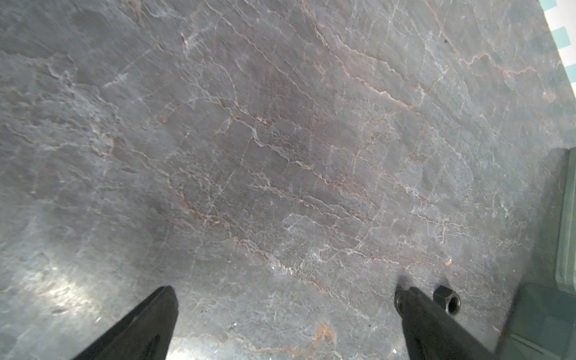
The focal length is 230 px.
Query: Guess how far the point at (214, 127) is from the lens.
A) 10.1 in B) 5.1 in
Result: B) 5.1 in
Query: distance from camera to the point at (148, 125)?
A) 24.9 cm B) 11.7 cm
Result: B) 11.7 cm
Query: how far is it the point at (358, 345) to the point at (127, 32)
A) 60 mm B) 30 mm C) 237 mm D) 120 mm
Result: C) 237 mm
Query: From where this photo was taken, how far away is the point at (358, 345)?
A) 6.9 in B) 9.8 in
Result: A) 6.9 in
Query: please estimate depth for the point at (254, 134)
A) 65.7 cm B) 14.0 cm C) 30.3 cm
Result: B) 14.0 cm
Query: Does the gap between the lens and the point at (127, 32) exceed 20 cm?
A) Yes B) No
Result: B) No
